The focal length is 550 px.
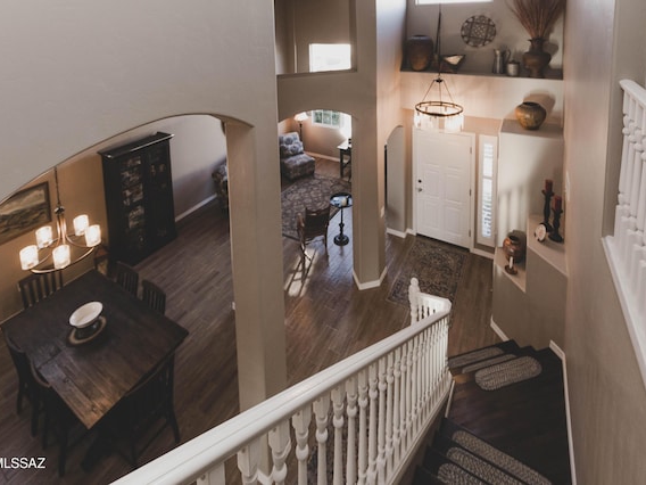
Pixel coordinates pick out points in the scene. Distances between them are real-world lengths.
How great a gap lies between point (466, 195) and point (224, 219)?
13.7 ft

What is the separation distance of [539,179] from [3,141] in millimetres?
6042

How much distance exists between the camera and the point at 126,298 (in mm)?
5612

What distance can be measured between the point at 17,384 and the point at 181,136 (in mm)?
4913

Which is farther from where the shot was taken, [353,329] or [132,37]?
[353,329]

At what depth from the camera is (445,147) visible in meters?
8.32

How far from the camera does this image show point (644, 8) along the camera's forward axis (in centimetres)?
231

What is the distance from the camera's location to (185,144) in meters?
9.44

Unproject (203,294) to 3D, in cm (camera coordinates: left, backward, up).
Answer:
(162, -739, -70)

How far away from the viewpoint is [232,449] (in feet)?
4.38

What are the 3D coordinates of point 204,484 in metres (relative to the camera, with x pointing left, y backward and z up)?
(0.28, -1.30, -0.57)

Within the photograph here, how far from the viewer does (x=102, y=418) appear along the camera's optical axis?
4.48 m

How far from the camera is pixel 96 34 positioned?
8.45 ft

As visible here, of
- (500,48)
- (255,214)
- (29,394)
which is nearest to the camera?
(255,214)

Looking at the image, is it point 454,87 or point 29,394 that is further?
point 454,87

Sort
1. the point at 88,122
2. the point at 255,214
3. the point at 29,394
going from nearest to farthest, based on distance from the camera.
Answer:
the point at 88,122 < the point at 255,214 < the point at 29,394

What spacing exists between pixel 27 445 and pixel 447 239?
635 cm

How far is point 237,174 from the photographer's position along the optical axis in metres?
4.17

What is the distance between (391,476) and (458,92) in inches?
238

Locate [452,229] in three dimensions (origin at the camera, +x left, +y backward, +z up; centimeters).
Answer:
(-203, -869, 21)

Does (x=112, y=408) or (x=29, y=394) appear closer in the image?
(x=112, y=408)

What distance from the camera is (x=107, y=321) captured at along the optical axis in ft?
17.1

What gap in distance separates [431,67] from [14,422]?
22.1ft
